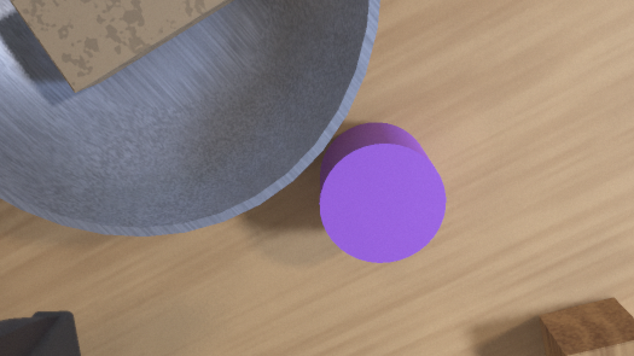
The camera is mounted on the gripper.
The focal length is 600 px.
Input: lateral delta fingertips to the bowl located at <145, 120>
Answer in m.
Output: 0.072m to the left
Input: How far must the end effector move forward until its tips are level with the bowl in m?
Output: 0.119m
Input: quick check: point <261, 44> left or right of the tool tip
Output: Left
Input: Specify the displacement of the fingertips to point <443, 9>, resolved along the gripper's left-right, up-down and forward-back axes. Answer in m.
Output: 0.031m to the right, then 0.053m up, then 0.127m forward
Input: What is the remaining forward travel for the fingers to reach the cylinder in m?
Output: 0.094m
